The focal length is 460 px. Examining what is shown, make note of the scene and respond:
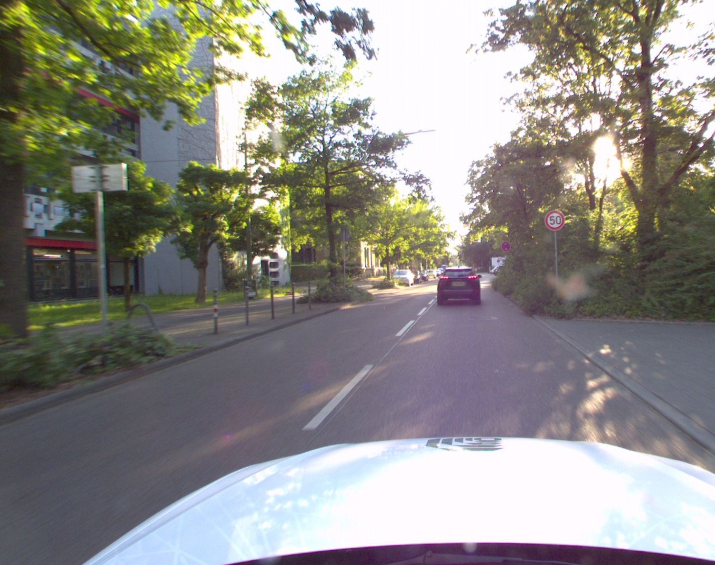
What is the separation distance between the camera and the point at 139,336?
872 cm

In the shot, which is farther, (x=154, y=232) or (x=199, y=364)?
(x=154, y=232)

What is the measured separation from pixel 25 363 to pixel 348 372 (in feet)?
12.8

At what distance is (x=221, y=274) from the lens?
3154 centimetres

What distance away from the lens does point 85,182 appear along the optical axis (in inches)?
398

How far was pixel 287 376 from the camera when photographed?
284 inches

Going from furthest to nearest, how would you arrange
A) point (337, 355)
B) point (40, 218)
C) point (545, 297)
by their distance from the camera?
1. point (40, 218)
2. point (545, 297)
3. point (337, 355)

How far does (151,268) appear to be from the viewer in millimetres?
32359

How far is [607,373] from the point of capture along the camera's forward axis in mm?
5878

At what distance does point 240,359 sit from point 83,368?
7.06 ft

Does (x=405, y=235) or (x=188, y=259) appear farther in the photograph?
(x=405, y=235)

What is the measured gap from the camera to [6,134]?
787 cm

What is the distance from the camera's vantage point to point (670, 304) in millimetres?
9592

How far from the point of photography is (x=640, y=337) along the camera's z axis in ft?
25.9

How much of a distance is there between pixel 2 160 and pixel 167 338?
3659mm

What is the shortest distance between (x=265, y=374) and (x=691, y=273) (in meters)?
9.54

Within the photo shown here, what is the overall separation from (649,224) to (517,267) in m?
14.7

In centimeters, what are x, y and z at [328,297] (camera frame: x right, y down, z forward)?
(-109, 63, 2205)

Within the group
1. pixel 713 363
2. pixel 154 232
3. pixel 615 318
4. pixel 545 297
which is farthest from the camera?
pixel 154 232

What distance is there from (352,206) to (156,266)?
1415 cm

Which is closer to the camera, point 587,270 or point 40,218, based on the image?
point 587,270

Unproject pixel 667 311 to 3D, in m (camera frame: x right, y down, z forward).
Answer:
(7.36, 0.71, 9.75)

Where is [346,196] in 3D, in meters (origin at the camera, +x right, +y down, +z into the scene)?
(-0.38, -4.44, 24.67)
